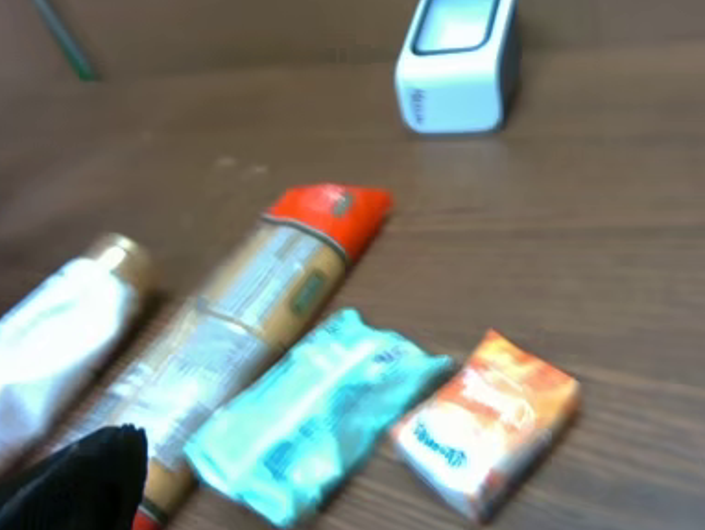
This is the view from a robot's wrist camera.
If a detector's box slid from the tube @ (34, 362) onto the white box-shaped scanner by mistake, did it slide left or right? Right
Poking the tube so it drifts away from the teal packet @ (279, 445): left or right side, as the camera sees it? Right
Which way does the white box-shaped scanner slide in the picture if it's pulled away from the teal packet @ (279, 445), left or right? Right
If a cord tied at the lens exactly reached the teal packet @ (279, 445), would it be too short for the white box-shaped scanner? Yes
